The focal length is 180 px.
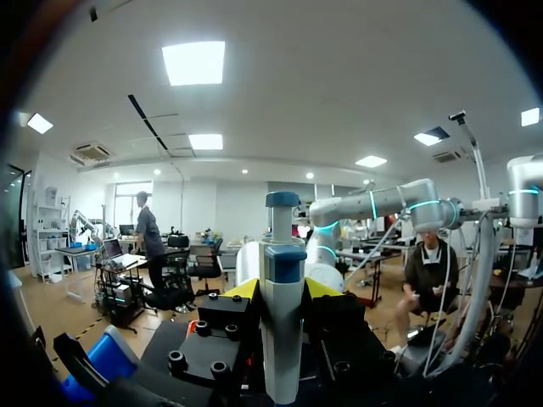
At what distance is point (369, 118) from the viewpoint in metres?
2.186

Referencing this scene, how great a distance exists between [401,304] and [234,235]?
14.789ft

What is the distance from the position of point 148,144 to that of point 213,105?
168.8 cm

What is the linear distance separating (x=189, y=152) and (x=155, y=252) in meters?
2.312

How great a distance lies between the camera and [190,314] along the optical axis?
1922mm

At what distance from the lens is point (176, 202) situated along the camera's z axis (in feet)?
15.162

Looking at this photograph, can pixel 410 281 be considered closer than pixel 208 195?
Yes

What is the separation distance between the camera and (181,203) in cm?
466.3

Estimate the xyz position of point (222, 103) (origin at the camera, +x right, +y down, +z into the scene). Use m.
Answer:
(-0.725, -1.377, 1.880)

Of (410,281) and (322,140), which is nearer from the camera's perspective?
(410,281)

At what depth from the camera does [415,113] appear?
5.771ft

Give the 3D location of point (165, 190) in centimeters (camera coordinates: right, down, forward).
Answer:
(-340.6, -65.8, 455.9)

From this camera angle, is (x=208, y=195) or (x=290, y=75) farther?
(x=208, y=195)

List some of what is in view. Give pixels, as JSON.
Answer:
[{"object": "blue-and-white pipette", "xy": [280, 279]}]

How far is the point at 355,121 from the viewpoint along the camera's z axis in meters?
2.351

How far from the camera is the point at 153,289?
1176 millimetres

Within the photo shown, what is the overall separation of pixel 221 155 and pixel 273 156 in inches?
45.93

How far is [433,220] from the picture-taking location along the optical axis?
17.06 inches
